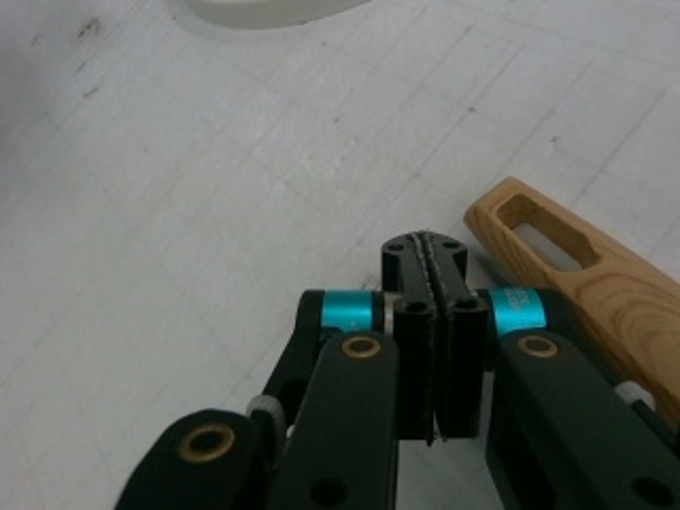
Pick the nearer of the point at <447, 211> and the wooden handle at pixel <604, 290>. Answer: the wooden handle at pixel <604, 290>
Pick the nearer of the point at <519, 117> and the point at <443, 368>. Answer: the point at <443, 368>
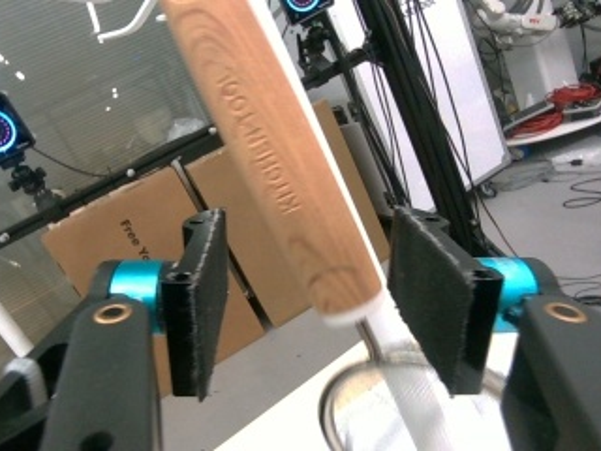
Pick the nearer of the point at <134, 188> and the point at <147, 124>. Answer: the point at <134, 188>
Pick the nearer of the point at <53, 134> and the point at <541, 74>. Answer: the point at <53, 134>
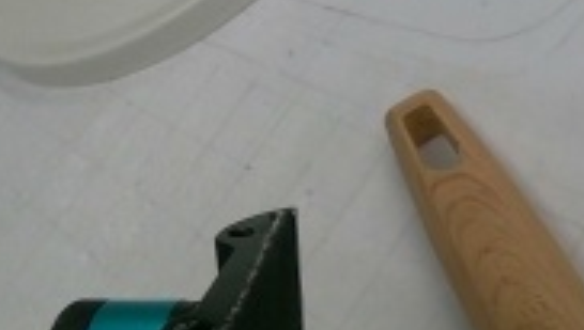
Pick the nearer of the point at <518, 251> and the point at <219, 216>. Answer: the point at <518, 251>
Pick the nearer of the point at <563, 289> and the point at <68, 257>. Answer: the point at <563, 289>
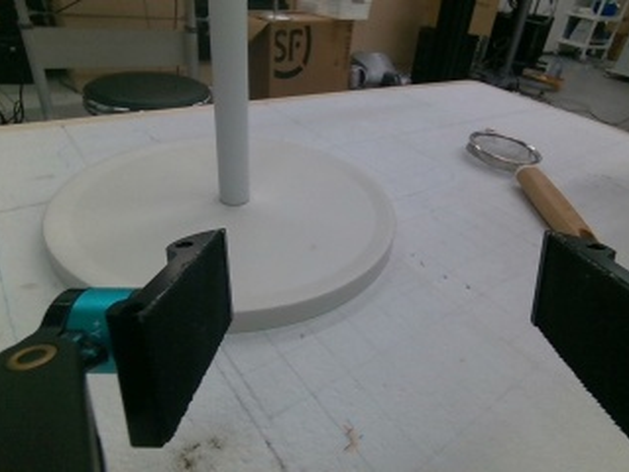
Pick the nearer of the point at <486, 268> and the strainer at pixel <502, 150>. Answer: the point at <486, 268>
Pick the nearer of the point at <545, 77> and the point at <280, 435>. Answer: the point at <280, 435>
